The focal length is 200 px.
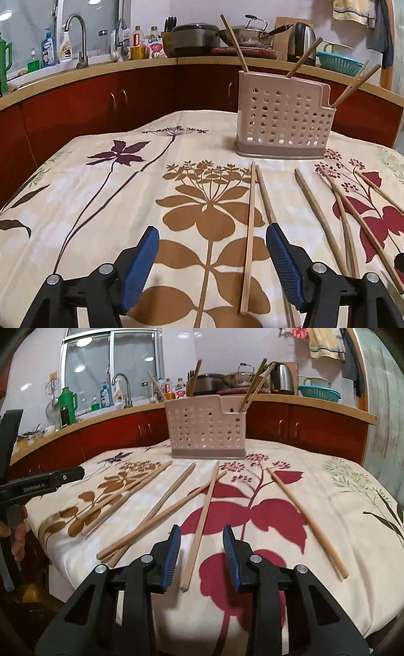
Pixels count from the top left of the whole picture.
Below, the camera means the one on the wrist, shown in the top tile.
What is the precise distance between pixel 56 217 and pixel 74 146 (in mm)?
262

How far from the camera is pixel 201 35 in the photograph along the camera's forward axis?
0.977m

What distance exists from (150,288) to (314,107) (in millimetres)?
348

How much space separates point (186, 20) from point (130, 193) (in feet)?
5.550

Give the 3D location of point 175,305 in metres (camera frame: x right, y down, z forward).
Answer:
(-0.023, 0.113, 0.127)

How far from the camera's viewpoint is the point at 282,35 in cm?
99.4

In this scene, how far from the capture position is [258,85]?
281 mm

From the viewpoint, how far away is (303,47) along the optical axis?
0.706 meters

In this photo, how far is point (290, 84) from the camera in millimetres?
273

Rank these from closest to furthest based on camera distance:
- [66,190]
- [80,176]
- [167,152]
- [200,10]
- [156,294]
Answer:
[156,294] < [66,190] < [80,176] < [167,152] < [200,10]

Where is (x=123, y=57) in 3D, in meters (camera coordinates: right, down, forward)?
(-0.528, -0.719, 1.117)

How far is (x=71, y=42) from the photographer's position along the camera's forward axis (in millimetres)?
887

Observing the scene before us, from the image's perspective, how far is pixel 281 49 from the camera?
1.042 meters

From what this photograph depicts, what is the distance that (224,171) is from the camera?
0.300 m

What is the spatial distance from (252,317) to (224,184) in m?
0.182

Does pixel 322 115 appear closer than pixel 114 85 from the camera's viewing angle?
Yes

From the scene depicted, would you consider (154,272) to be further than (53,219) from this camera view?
No

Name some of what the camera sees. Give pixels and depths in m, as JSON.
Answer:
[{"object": "pink perforated utensil holder", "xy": [285, 120], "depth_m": 0.307}, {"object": "flowered tablecloth", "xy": [113, 207], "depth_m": 0.230}, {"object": "kitchen counter", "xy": [145, 62], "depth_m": 0.793}]
